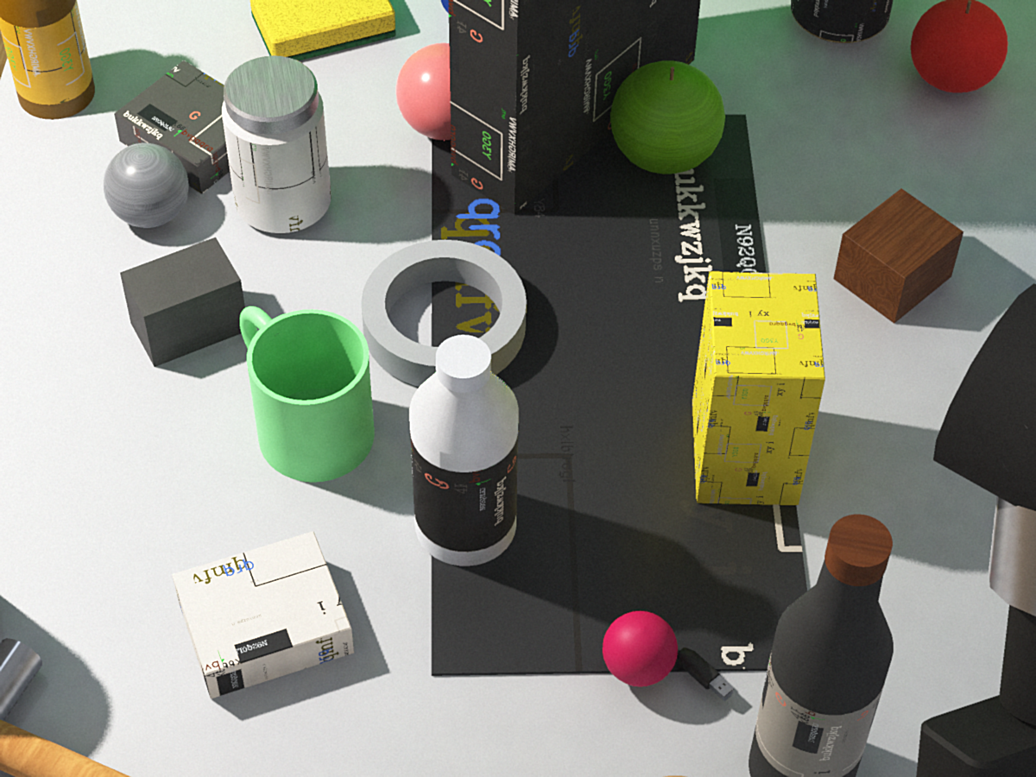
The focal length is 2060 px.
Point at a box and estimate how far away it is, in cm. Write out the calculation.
Pixel: (262, 614)
Edges: (190, 637), (336, 590)
Span in pixels = sqrt((336 - 190)**2 + (637 - 590)**2) = 153 px
Actual span ~ 8.7 cm
Distance from the camera = focal length * actual span / span in pixels = 2060 * 8.7 / 153 = 117.1 cm
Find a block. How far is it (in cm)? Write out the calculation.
Pixel: (897, 255)
Edges: (863, 300), (930, 209)
Span in pixels = sqrt((930 - 863)**2 + (300 - 209)**2) = 113 px
Actual span ~ 7.4 cm
Distance from the camera = focal length * actual span / span in pixels = 2060 * 7.4 / 113 = 134.9 cm
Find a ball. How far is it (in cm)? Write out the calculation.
Pixel: (640, 648)
Edges: (640, 611), (640, 686)
Span in pixels = 686 - 611 = 75 px
Actual span ~ 4.2 cm
Distance from the camera = focal length * actual span / span in pixels = 2060 * 4.2 / 75 = 115.4 cm
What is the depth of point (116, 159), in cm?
137.1
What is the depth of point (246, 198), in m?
1.376
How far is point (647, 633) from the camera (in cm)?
116.0
